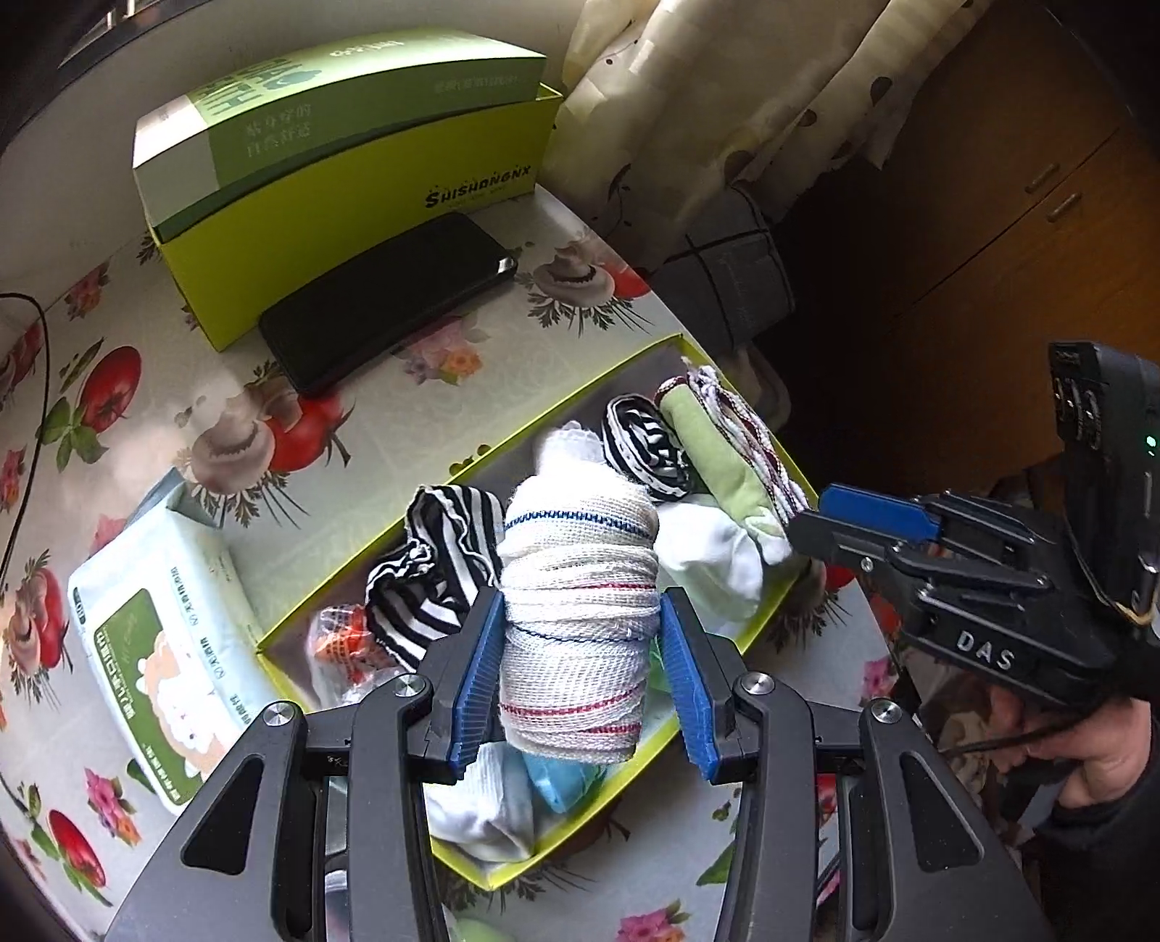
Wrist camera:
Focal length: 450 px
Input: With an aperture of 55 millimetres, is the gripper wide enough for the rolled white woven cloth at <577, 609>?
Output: yes
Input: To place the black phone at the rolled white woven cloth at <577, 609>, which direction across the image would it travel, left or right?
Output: right
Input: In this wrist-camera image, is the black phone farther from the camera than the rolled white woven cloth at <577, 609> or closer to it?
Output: farther
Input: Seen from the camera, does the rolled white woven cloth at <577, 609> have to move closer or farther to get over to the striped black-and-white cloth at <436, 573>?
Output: farther
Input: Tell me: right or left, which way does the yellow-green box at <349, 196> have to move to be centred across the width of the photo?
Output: right
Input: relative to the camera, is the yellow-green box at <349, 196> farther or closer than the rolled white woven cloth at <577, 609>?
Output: farther
